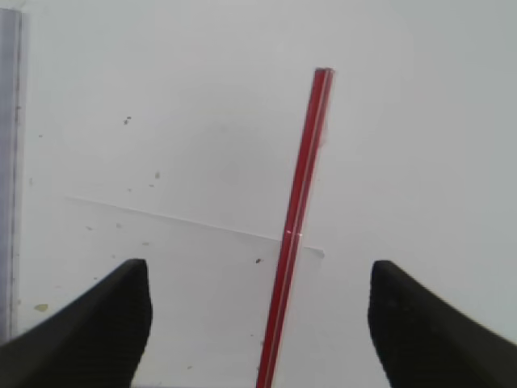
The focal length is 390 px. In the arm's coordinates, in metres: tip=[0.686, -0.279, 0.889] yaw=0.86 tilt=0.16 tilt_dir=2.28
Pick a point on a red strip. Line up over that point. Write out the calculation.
Red strip: pixel (318, 101)
Spot straight below the gripper: (254, 193)
Gap right in the picture ~ 0.036 m
Gap up in the picture ~ 0.053 m
Picture right, in the arm's axes = (cos(yaw), sin(yaw)) = (cos(0.86), sin(0.86)) = (0.652, 0.758)
Picture up, in the arm's axes = (-sin(yaw), cos(yaw)) = (-0.758, 0.652)
Move = gap right * picture right + gap up * picture up = 0.036 * (0.652, 0.758) + 0.053 * (-0.758, 0.652) = (-0.017, 0.062) m
New position = tip + move = (0.686, -0.279) + (-0.017, 0.062) = (0.669, -0.217) m
Length of the move = sqrt((-0.017)**2 + 0.062**2) = 0.064 m
Lined up already (within 0.02 m)? 0.064 >= 0.02, so no
